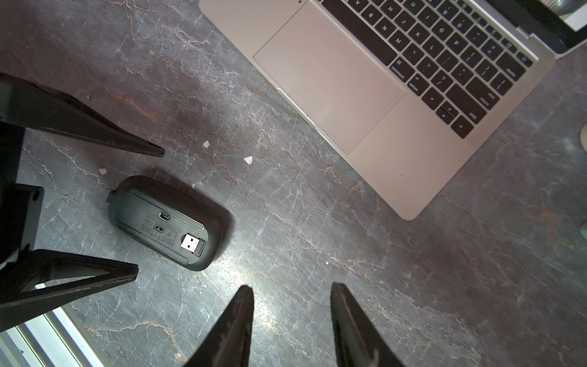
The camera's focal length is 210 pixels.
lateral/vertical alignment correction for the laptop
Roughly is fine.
right by 4 centimeters and up by 8 centimeters
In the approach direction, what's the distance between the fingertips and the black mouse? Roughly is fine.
approx. 9 centimeters
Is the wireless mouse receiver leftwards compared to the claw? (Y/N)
Y
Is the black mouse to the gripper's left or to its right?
left
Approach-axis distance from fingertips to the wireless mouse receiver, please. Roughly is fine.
approx. 8 centimeters
